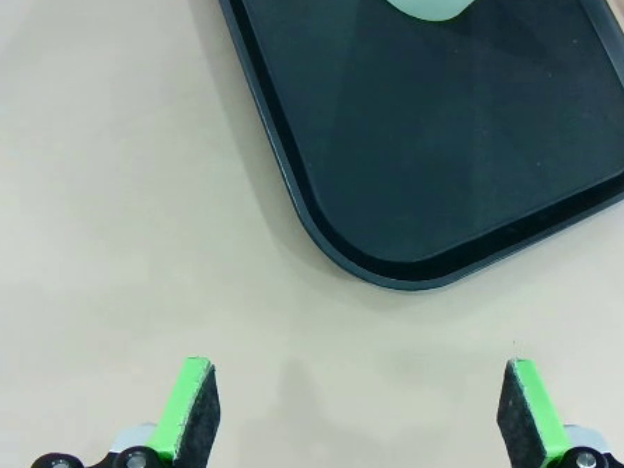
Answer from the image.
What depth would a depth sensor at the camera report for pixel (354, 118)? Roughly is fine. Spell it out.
twenty-five centimetres
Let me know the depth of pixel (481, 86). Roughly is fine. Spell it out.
twenty-seven centimetres
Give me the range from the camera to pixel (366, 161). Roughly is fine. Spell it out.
twenty-five centimetres
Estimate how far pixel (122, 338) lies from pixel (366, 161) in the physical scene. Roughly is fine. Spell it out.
fourteen centimetres
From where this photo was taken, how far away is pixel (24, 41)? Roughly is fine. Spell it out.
twenty-three centimetres
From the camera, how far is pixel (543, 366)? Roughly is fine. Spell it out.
twenty-five centimetres
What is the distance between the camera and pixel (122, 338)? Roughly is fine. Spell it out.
twenty-two centimetres
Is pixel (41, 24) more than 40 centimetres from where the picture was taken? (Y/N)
N
